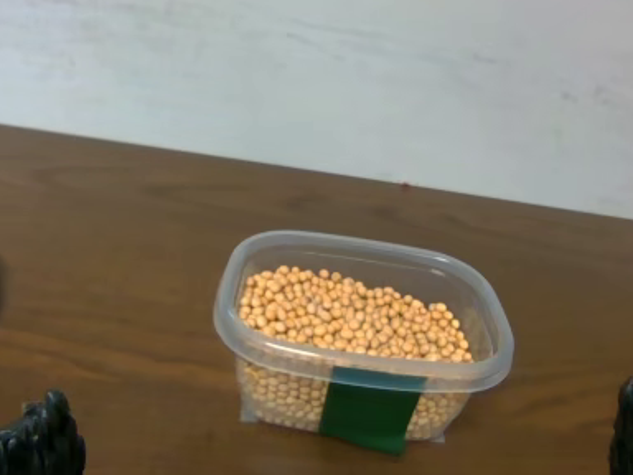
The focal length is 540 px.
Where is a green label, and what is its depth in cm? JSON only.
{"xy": [366, 414], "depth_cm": 27.6}
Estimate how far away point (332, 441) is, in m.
0.296
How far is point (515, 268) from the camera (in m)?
0.490
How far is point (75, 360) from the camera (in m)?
0.318
